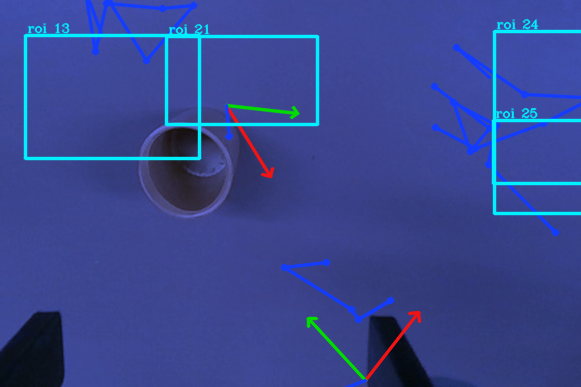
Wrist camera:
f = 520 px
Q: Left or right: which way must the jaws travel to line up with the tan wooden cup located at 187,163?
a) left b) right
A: a)
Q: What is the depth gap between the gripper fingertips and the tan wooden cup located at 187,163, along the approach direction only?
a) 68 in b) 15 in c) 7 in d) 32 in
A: b)
